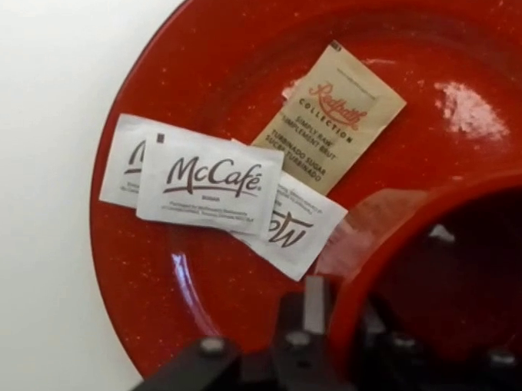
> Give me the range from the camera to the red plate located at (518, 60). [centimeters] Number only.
24.2
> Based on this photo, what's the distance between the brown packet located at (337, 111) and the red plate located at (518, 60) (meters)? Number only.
0.078
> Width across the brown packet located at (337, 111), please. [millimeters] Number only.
57
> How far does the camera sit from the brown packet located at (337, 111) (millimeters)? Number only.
254
